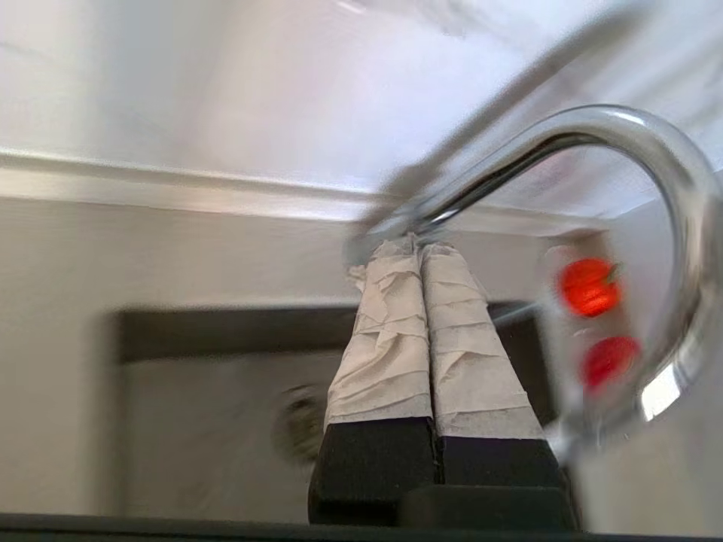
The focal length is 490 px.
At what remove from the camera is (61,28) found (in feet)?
0.87

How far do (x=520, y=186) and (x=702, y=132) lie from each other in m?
0.18

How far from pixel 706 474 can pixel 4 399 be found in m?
0.72

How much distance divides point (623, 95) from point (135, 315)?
44.7 cm

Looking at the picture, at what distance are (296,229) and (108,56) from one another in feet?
0.84

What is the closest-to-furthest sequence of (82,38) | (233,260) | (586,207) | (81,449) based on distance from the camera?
(82,38) < (81,449) < (233,260) < (586,207)

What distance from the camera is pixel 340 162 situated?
442mm

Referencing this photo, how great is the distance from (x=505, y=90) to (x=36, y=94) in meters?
0.32

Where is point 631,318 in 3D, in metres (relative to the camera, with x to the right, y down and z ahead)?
(0.367, 0.065, 0.658)

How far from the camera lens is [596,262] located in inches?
25.56

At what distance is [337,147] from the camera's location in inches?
16.41

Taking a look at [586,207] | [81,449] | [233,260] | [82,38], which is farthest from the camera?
[586,207]

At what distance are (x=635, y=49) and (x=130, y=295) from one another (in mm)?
435

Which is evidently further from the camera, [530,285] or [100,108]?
[530,285]

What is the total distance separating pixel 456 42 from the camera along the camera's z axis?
1.030 feet

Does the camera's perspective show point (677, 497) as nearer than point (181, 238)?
No

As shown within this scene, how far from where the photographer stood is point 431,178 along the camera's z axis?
49.5 cm

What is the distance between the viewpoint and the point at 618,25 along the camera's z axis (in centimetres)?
31.8

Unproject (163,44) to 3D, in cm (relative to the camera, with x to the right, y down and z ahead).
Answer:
(-11.5, -13.1, 28.5)

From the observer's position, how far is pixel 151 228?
0.45m

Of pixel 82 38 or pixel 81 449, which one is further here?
pixel 81 449

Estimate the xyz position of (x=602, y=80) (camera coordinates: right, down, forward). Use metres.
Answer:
(0.186, -0.147, 0.375)

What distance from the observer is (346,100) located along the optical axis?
35.8 centimetres
